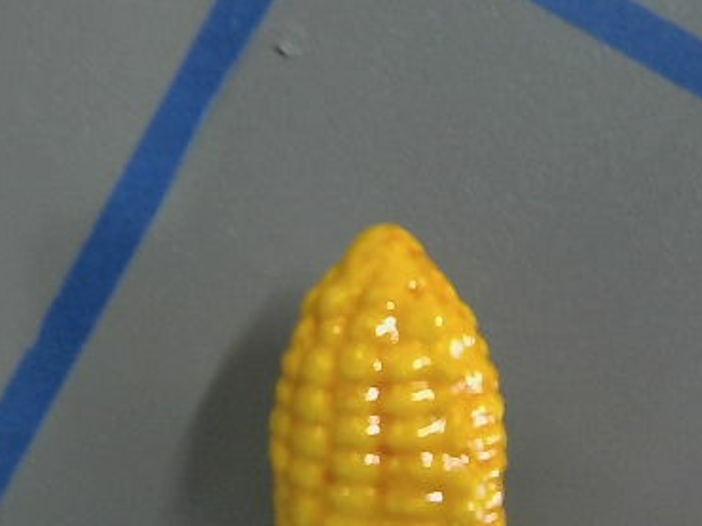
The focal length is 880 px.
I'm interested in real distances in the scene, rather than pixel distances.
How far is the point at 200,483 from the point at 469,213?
78 millimetres

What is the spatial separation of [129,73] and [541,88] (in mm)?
83

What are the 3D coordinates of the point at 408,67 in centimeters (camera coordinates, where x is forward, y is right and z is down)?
(17.4, 1.2, -3.9)

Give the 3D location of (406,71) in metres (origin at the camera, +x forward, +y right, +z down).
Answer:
(0.174, 0.011, -0.038)

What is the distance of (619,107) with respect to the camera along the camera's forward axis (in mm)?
177

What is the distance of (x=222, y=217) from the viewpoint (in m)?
0.18

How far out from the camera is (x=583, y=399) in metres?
0.18

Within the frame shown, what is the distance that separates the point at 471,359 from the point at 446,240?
5.2 centimetres

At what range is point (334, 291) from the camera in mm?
135

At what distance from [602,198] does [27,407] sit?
12.4 cm

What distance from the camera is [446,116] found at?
0.576 feet

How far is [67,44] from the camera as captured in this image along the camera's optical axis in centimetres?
16.9

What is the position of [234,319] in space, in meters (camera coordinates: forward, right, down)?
(0.179, -0.024, 0.012)

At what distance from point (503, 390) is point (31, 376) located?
0.10m

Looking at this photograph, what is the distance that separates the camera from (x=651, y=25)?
0.17 meters

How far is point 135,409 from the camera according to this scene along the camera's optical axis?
0.18 metres

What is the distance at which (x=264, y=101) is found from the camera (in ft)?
0.57

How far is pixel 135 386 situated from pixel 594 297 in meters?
0.10
